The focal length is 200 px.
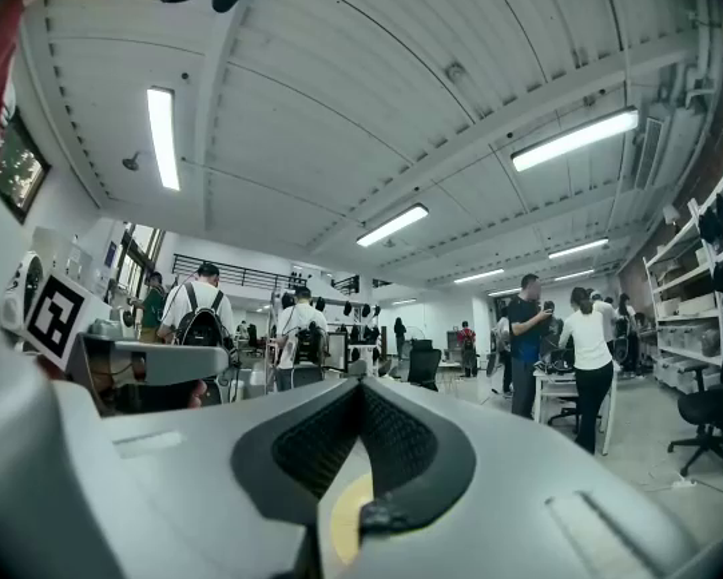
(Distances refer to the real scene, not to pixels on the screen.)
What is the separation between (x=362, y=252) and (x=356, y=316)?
128.9cm

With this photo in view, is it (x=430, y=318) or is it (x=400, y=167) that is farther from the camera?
(x=430, y=318)

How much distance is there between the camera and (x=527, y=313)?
5.584 feet

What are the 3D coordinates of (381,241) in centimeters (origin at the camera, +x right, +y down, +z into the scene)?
(35.9, -85.8, 348.7)

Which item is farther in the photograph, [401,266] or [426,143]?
[401,266]

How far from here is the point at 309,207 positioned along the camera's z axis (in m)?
2.534

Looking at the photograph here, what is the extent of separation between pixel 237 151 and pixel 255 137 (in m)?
0.300

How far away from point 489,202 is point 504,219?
604 millimetres

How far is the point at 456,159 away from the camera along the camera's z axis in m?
1.472

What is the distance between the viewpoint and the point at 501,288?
14.398 feet

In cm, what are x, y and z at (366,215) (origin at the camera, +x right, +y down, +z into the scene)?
(6.9, -94.7, 247.1)

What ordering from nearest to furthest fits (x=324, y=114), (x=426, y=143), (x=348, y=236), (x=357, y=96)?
(x=357, y=96), (x=324, y=114), (x=426, y=143), (x=348, y=236)

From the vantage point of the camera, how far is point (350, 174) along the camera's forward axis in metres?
1.962

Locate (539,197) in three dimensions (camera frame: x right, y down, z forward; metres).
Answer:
(2.361, -1.191, 1.968)

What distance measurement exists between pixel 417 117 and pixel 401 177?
0.676 m

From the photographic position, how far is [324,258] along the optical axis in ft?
13.402

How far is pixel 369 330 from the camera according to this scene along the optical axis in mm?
3704

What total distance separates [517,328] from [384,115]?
2.329 meters

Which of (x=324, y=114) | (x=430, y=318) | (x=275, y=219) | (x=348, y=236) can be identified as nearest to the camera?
(x=324, y=114)

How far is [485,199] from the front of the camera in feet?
7.283

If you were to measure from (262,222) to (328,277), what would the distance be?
2.961 metres

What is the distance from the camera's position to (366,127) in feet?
4.575

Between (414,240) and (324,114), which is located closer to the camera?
(324,114)
